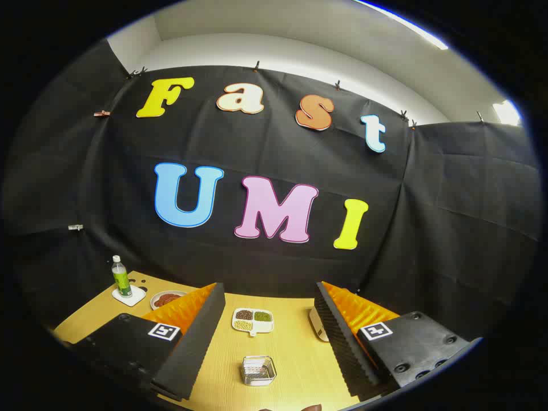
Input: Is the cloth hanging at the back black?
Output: Yes, it's black.
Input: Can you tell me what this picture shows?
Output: A fisheye view past two open gripper jaws shows a wooden table with a bottle, dishes and a small metallic container, in front of a black cloth decorated with colourful letters.
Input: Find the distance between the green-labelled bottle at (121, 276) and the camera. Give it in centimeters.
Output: 51.1
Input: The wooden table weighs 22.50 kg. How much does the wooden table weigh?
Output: 22.50 kg
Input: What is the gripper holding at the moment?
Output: Nothing, its jaws are open.
